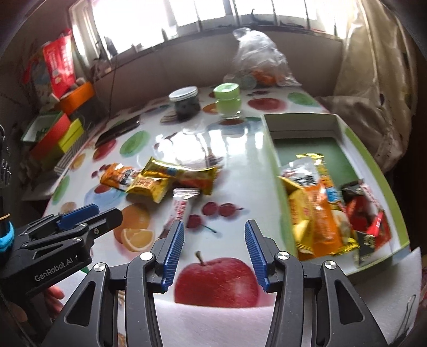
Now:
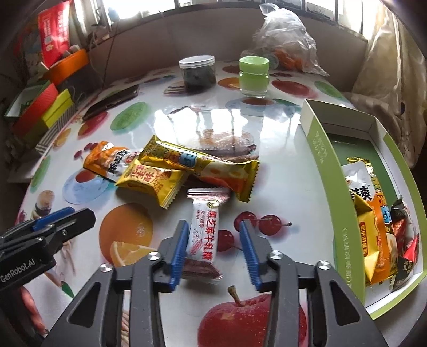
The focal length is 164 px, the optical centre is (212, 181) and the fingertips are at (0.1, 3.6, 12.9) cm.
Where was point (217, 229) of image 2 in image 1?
[188, 213]
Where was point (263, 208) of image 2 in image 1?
[223, 199]
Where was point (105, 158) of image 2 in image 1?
[117, 175]
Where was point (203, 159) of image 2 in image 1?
[181, 170]
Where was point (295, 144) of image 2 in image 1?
[256, 152]
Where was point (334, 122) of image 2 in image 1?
[293, 128]
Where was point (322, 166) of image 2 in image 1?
[273, 166]
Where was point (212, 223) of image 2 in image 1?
[183, 208]
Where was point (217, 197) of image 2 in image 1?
[191, 193]
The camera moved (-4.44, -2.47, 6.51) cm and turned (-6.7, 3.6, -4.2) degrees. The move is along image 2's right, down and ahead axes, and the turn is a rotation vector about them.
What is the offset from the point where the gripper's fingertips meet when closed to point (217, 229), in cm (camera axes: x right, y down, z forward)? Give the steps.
In image 1: (188, 213)
Lens distortion: small
Without the rotation = (188, 213) rotated by (6.7, -3.6, 4.2) degrees = (176, 192)
Parallax in x = 176 - 217 = -41 px
Pixels from centre = 176 - 212 = -36 px
Depth = (focal length * move right - pixels from centre * move ahead) / parallax = (164 * (-4.44) - (-36) * 6.51) / (-41) = (-728.16 - (-234.36)) / (-41) = -493.8 / (-41) = 12.0 cm
Right of the camera = (x - centre x) * depth / focal length = (217 - 212) * 12.0 / 164 = 0.4 cm
Down from the camera = (y - centre y) * depth / focal length = (229 - 181) * 12.0 / 164 = 3.5 cm
Offset = (right, down, depth) - fingertips = (0.4, 3.5, 12.0) - (0.1, 3.6, 12.9) = (0.3, -0.1, -0.9) cm
Between the fingers? yes
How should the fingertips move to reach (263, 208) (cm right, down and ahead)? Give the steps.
In image 1: (223, 199)
Lens distortion: small
Without the rotation = (223, 199) rotated by (6.7, -3.6, 4.2) degrees = (212, 180)
Parallax in x = 212 - 263 = -51 px
Pixels from centre = 212 - 212 = 0 px
Depth = (focal length * move right - pixels from centre * move ahead) / parallax = (164 * (-4.44) - 0 * 6.51) / (-51) = (-728.16 - 0) / (-51) = -728.16 / (-51) = 14.3 cm
Right of the camera ≈ 4.6 cm
Down from the camera ≈ 2.4 cm
Offset = (right, down, depth) - fingertips = (4.6, 2.4, 14.3) - (0.1, 3.6, 12.9) = (4.5, -1.2, 1.4) cm
Between the fingers? no
